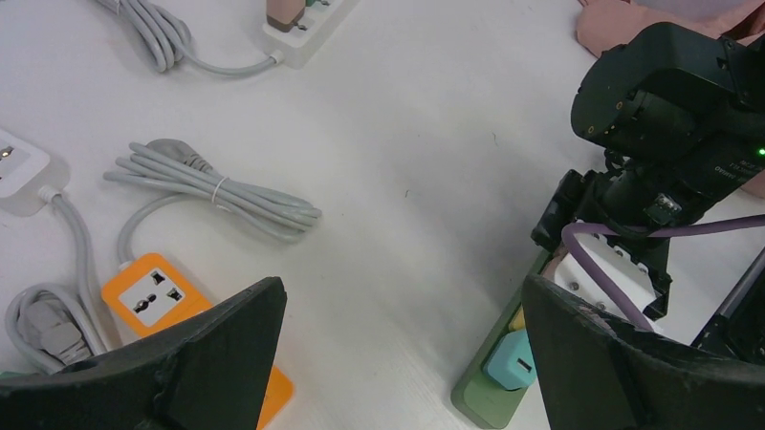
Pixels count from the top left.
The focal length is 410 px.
[request] Counting the teal plug at pixel x=510, y=368 and the yellow plug at pixel x=152, y=296, how many lie further left in the image than the yellow plug at pixel x=152, y=296: one or none?
Options: none | one
[reply] none
[request] Were the yellow plug at pixel x=152, y=296 exchanged with an item placed at the very middle of the picture, in which direction, right or left, would the yellow plug at pixel x=152, y=296 be carried?
Options: left | right
[reply] right
